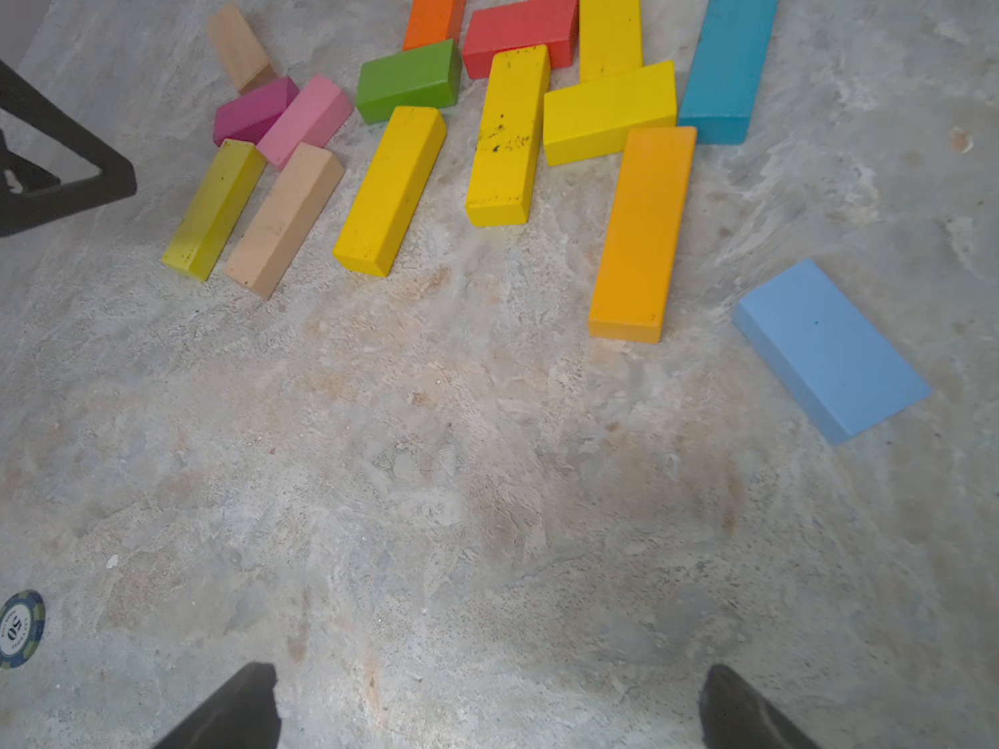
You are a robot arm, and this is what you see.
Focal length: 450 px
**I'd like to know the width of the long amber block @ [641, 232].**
2.9cm

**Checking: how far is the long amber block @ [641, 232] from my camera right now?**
19.4cm

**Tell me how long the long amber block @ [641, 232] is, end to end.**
9.3cm

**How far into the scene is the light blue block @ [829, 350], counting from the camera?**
16.1cm

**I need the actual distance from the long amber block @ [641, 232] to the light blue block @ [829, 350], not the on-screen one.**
8.3cm

